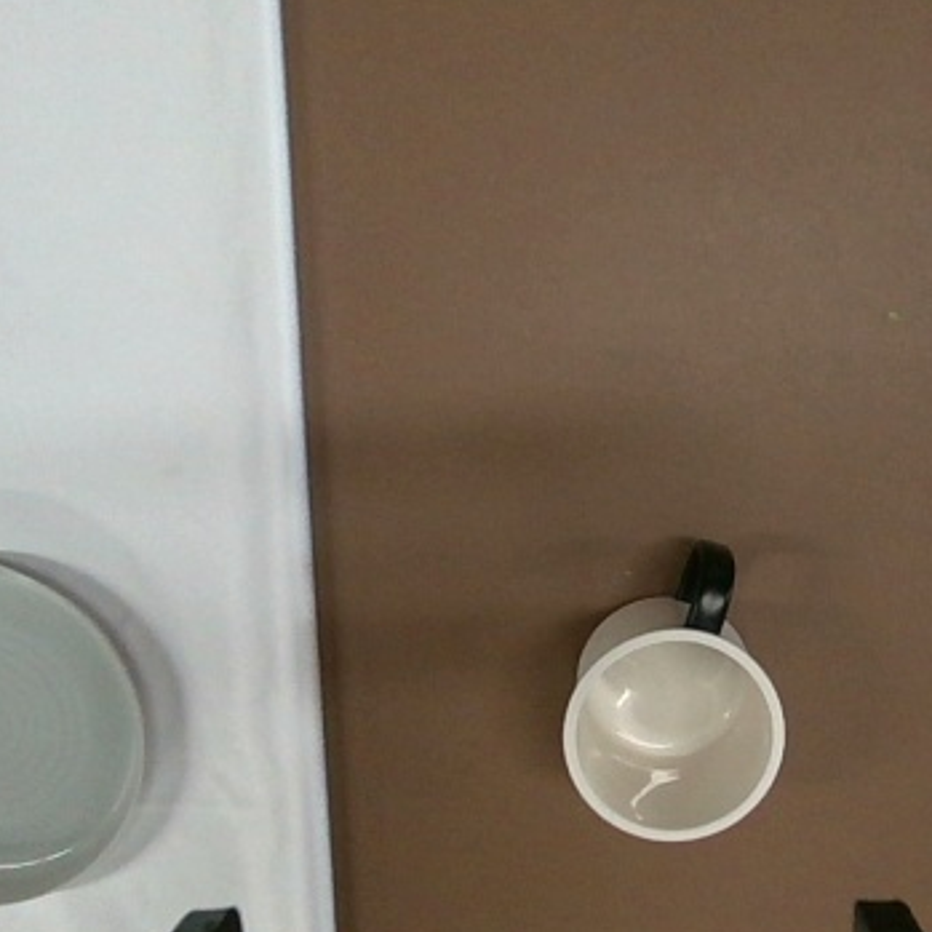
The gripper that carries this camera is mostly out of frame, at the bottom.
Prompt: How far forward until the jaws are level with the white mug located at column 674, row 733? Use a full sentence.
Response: For the fingertips to be even with the white mug located at column 674, row 733, the arm must advance 14.2 inches.

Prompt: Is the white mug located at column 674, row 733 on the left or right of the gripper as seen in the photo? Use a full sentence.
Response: To grasp the white mug located at column 674, row 733, the jaws have to slide right.

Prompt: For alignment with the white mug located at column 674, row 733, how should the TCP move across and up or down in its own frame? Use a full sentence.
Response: It's 1.7 inches to the right and 3.1 inches down in the gripper's frame.

